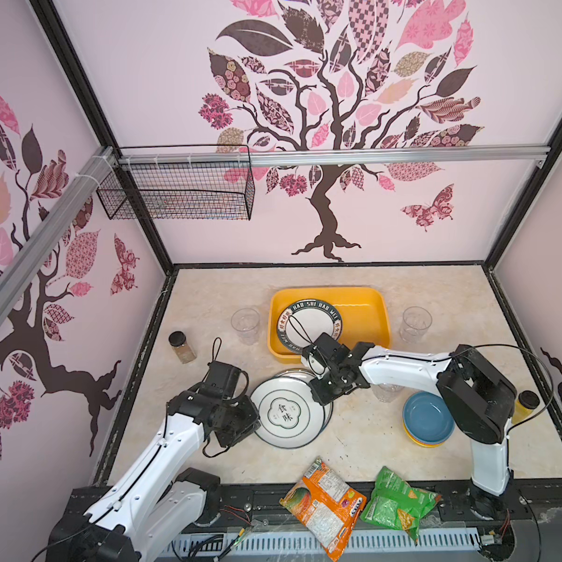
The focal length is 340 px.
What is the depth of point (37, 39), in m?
0.694
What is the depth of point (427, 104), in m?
0.858
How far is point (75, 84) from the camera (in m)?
0.777
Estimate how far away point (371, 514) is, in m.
0.718
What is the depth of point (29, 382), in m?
0.679
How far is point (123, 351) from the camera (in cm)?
94.6
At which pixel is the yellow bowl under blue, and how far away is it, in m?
(425, 445), 0.797 m
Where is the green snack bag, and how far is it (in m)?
(394, 503), 0.714 m
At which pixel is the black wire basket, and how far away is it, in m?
(207, 191), 0.809 m
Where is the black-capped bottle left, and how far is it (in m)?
(184, 352), 0.945 m
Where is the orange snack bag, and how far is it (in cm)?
(324, 506), 73.5 cm
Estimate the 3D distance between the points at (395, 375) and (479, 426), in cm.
15.3
